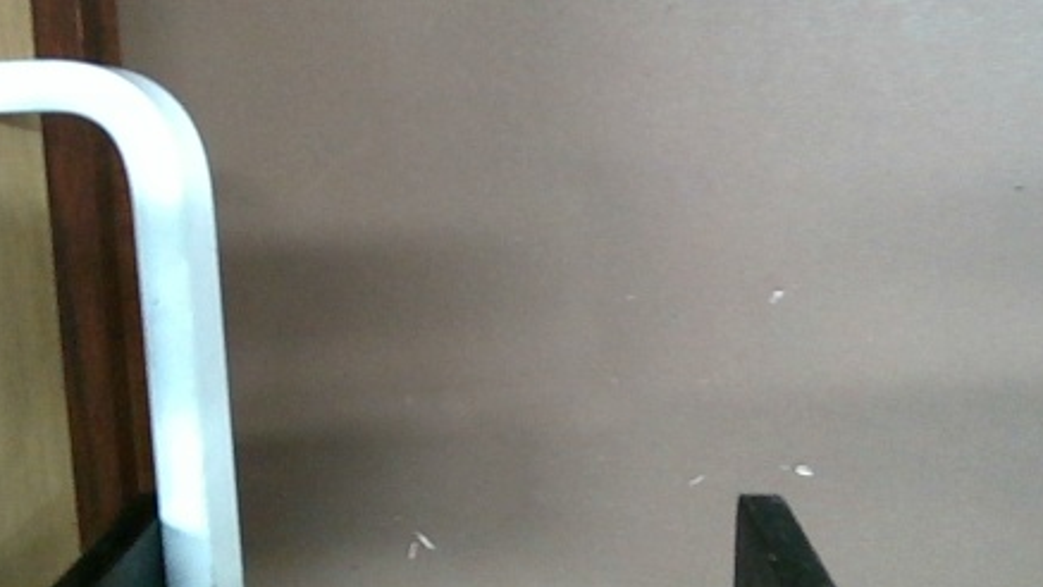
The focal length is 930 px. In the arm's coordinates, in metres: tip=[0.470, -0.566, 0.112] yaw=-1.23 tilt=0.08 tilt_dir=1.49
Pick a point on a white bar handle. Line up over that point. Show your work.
White bar handle: pixel (146, 122)
Spot straight below the gripper: (518, 377)
Offset right in the image ~ -0.042 m
Offset up in the image ~ 0.076 m
Image right, in the arm's axes = (cos(yaw), sin(yaw)) = (cos(-1.23), sin(-1.23)) = (0.334, -0.942)
Image up, in the arm's axes = (-sin(yaw), cos(yaw)) = (0.942, 0.334)
Move = offset right * image right + offset up * image up = -0.042 * (0.334, -0.942) + 0.076 * (0.942, 0.334) = (0.058, 0.065) m
Target = tip + move = (0.470, -0.566) + (0.058, 0.065) = (0.528, -0.501) m
Distance to move = sqrt(0.058**2 + 0.065**2) = 0.087 m
Lined up before the move (within 0.02 m)? 0.087 >= 0.02, so no
